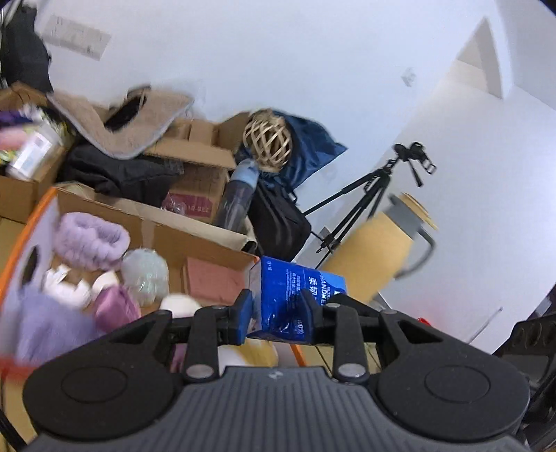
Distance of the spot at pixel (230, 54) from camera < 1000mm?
Yes.
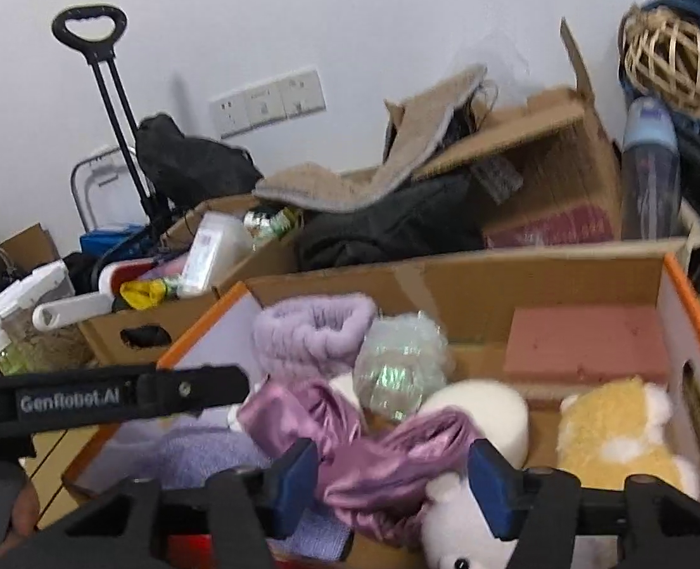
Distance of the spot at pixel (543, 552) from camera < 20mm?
No.
